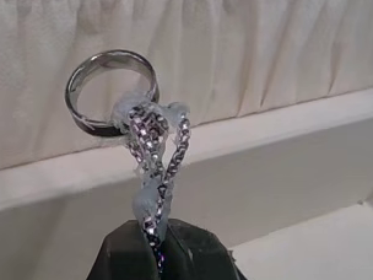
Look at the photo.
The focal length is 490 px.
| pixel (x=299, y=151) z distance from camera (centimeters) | 20.1 |
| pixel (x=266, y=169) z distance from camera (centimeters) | 19.6 |
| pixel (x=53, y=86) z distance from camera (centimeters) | 15.5 |
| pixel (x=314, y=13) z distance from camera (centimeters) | 21.1 |
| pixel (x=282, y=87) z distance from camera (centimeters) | 21.6 |
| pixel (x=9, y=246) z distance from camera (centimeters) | 14.2 |
